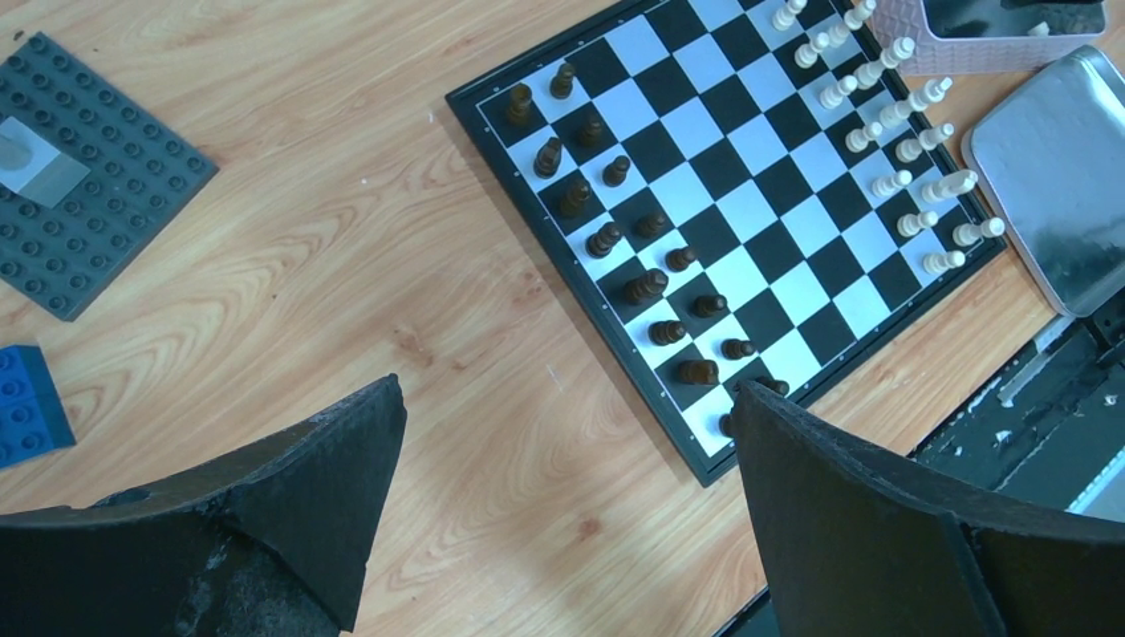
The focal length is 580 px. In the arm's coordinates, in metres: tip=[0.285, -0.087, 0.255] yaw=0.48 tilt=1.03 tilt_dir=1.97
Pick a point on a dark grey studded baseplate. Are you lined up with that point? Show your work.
Dark grey studded baseplate: pixel (72, 244)
Going straight down, the gripper lands at: (515, 397)
Gap right in the image ≈ -0.269 m
Gap up in the image ≈ 0.086 m
Image right, in the arm's axes = (cos(yaw), sin(yaw)) = (cos(0.48), sin(0.48)) = (0.887, 0.462)
Image up, in the arm's axes = (-sin(yaw), cos(yaw)) = (-0.462, 0.887)
Move = gap right × image right + gap up × image up = -0.269 × (0.887, 0.462) + 0.086 × (-0.462, 0.887) = (-0.278, -0.048) m
New position = tip + move = (0.285, -0.087) + (-0.278, -0.048) = (0.007, -0.135) m
Length of the move = √((-0.278)² + (-0.048)²) = 0.282 m
Lined up (within 0.02 m)? 0.282 ≥ 0.02, so no
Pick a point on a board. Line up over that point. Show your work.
Board: pixel (697, 89)
Going straight down, the gripper lands at: (515, 397)
Gap right in the image ≈ 0.124 m
Gap up in the image ≈ 0.223 m
Image right, in the arm's axes = (cos(yaw), sin(yaw)) = (cos(0.48), sin(0.48)) = (0.887, 0.462)
Image up, in the arm's axes = (-sin(yaw), cos(yaw)) = (-0.462, 0.887)
Move = gap right × image right + gap up × image up = 0.124 × (0.887, 0.462) + 0.223 × (-0.462, 0.887) = (0.007, 0.255) m
New position = tip + move = (0.285, -0.087) + (0.007, 0.255) = (0.292, 0.168) m
Length of the move = √(0.007² + 0.255²) = 0.255 m
Lined up before moving (within 0.02 m)? 0.255 ≥ 0.02, so no
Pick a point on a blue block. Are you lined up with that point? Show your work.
Blue block: pixel (36, 431)
Going straight down, the gripper lands at: (515, 397)
Gap right in the image ≈ -0.269 m
Gap up in the image ≈ -0.025 m
Image right, in the arm's axes = (cos(yaw), sin(yaw)) = (cos(0.48), sin(0.48)) = (0.887, 0.462)
Image up, in the arm's axes = (-sin(yaw), cos(yaw)) = (-0.462, 0.887)
Move = gap right × image right + gap up × image up = -0.269 × (0.887, 0.462) + (-0.025) × (-0.462, 0.887) = (-0.227, -0.146) m
New position = tip + move = (0.285, -0.087) + (-0.227, -0.146) = (0.058, -0.233) m
Length of the move = √((-0.227)² + (-0.146)²) = 0.270 m
Lined up (within 0.02 m)? 0.270 ≥ 0.02, so no
